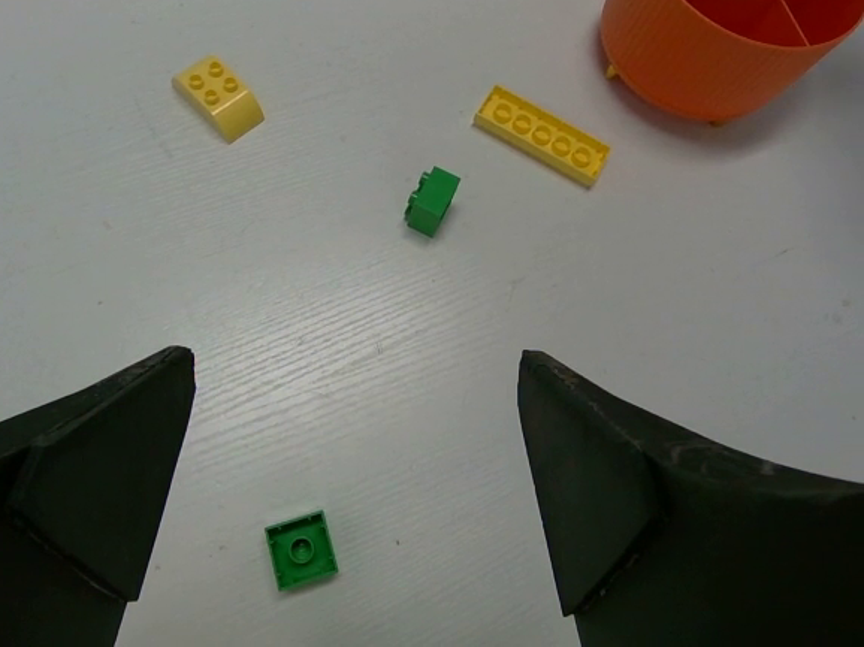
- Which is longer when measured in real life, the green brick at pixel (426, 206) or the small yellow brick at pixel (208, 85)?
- The small yellow brick
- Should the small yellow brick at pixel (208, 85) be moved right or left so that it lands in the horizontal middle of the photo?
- Right
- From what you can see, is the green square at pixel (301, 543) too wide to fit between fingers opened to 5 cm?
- No
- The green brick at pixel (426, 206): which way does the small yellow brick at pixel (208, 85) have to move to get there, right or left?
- Right
